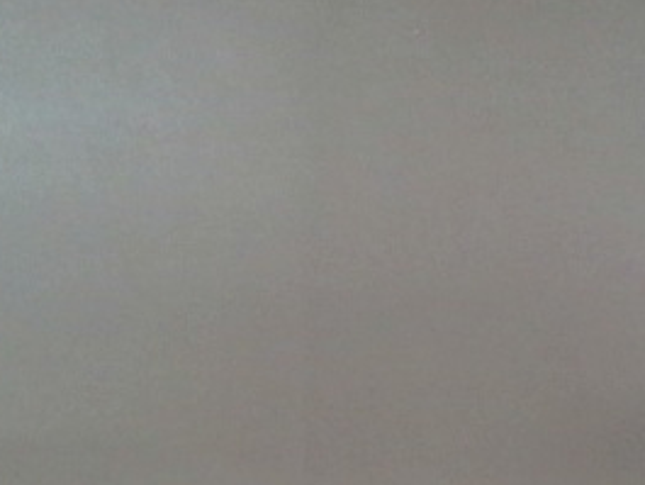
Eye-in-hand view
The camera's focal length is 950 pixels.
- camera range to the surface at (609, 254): 53 cm.
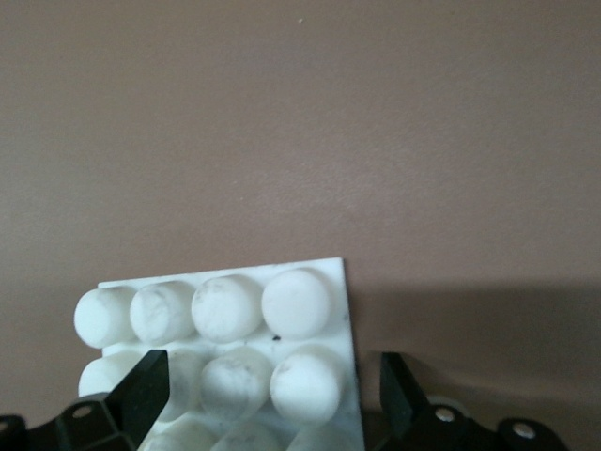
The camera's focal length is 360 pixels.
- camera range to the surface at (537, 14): 14 cm.
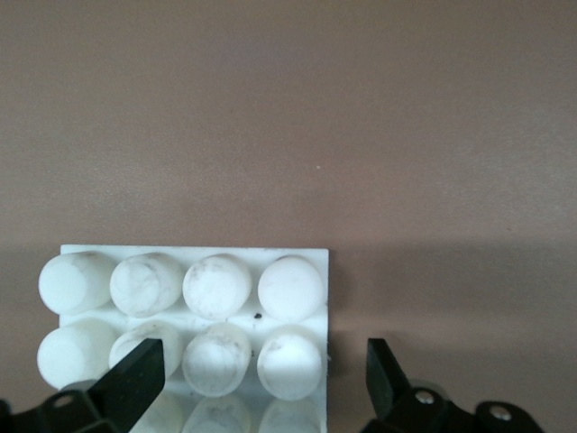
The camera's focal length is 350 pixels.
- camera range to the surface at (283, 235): 17 cm.
